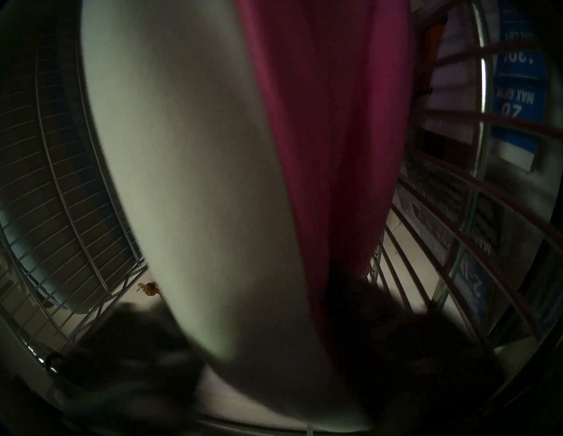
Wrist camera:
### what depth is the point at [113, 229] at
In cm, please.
30.2 centimetres

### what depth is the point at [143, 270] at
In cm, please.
34.5 centimetres

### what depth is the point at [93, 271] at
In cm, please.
26.4 centimetres

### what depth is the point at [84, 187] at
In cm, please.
25.5 centimetres

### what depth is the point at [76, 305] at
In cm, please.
23.1 centimetres

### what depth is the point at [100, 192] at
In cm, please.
28.1 centimetres

